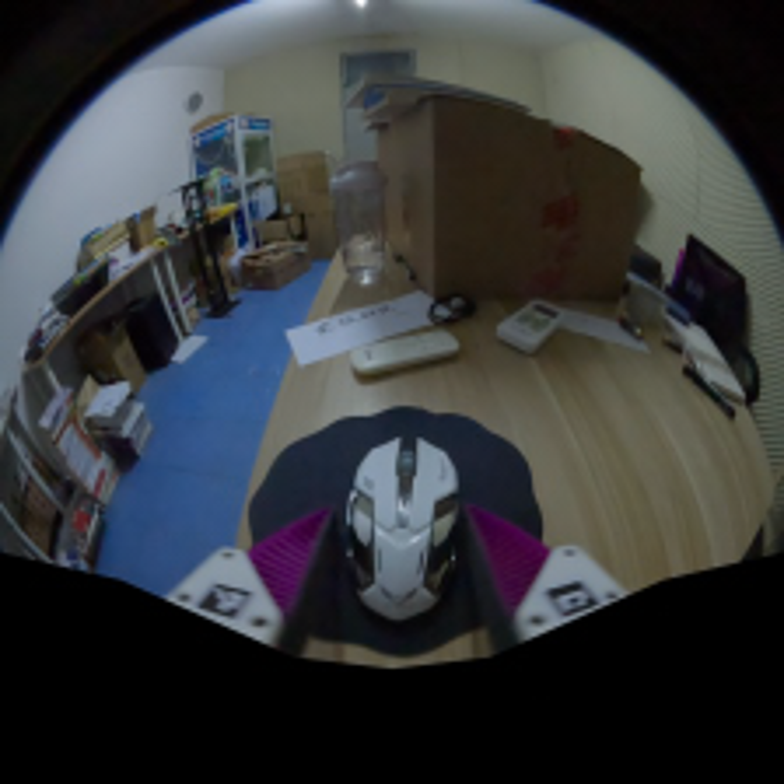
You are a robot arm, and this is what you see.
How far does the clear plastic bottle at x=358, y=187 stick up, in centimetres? 19.7
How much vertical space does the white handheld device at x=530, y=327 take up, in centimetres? 1.8
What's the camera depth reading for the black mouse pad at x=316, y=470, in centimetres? 23.5
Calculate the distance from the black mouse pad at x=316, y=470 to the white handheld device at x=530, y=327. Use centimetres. 30.1
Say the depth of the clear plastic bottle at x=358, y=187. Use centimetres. 38.9
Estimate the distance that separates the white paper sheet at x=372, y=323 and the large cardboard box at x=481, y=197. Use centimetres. 22.9
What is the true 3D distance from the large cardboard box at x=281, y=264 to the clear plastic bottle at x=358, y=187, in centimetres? 219.0
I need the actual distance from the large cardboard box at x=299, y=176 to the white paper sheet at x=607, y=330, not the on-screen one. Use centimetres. 310.8
